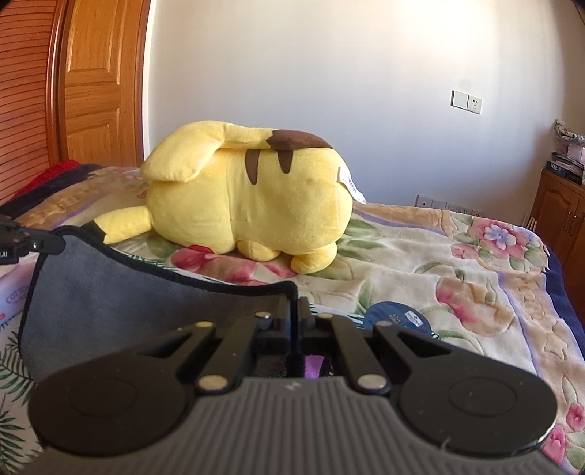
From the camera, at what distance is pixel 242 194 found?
16.53 inches

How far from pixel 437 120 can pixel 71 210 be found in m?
1.473

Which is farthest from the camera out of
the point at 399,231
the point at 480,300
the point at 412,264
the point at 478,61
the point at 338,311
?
the point at 478,61

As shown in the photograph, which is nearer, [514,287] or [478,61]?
[514,287]

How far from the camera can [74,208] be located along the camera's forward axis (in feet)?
1.639

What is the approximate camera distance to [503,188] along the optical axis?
1117mm

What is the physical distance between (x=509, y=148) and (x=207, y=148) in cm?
144.4

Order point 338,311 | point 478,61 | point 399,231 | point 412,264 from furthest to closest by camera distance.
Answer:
point 478,61
point 399,231
point 412,264
point 338,311

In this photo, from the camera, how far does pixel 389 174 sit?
4.251 ft

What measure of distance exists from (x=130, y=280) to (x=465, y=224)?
70.0 centimetres

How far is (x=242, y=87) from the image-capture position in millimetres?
1277

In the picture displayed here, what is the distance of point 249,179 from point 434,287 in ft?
1.158

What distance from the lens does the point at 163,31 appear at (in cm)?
118.0

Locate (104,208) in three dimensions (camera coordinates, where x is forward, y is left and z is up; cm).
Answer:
(53.8, 45.9, 7.7)

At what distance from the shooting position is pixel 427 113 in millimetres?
1097

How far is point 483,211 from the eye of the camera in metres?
1.209

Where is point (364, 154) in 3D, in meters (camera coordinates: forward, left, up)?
(1.283, -0.355, 0.435)

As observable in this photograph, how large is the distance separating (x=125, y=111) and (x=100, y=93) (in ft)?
0.808

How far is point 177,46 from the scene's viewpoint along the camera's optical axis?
1.222 m

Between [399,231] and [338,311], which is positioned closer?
[338,311]

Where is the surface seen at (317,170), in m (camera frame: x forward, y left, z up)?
(0.391, -0.035, 0.103)

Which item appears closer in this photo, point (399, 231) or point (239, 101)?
point (399, 231)

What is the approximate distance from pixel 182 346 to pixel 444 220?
67.5 cm
